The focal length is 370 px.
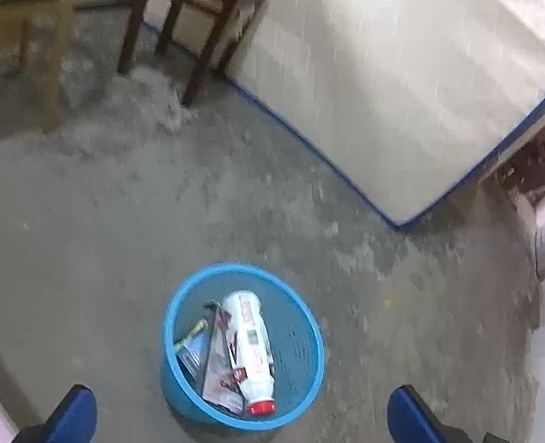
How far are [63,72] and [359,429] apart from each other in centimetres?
129.6

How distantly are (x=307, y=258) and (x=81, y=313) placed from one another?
57.2 centimetres

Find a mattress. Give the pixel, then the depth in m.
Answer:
(387, 38), 0.977 m

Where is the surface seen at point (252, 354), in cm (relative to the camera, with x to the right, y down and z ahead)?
(-2.7, 18.8, 50.2)

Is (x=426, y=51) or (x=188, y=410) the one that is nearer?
(x=188, y=410)

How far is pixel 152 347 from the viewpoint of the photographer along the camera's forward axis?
2.063ft

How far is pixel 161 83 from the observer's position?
1125 millimetres

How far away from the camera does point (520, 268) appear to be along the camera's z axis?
1.855 m

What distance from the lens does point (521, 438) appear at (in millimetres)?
1035

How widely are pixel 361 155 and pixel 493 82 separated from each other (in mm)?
512

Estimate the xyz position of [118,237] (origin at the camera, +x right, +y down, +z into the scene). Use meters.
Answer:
(-0.322, 0.026, 0.728)

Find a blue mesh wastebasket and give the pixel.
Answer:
[301, 367]

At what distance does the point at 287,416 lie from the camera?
0.452 metres

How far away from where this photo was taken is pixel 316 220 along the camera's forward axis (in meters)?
1.066

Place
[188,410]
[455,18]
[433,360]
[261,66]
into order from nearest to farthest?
[188,410]
[455,18]
[433,360]
[261,66]

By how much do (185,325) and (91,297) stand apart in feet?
0.705

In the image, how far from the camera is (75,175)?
0.766 meters

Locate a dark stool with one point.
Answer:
(202, 2)

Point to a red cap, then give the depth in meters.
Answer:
(261, 408), 0.459 meters

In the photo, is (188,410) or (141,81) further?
(141,81)

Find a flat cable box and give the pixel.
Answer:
(217,367)

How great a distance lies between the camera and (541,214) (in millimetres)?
2664
